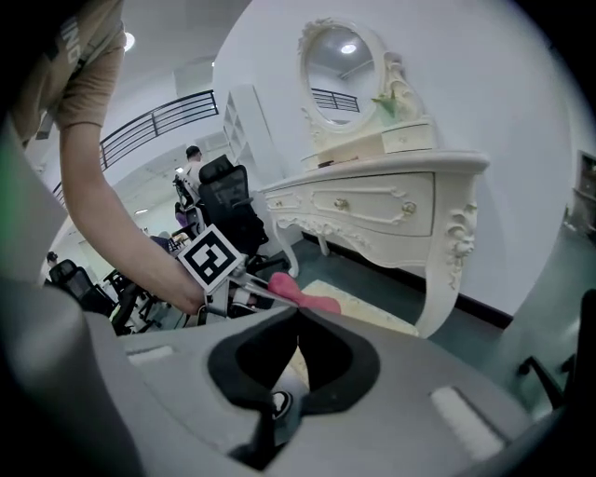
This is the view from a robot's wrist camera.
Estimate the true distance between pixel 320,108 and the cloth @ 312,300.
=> 100.2 centimeters
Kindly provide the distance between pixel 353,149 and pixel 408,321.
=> 90.3 centimeters
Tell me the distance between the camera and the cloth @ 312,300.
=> 24.0 centimeters
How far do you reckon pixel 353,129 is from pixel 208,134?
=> 344.5 centimeters
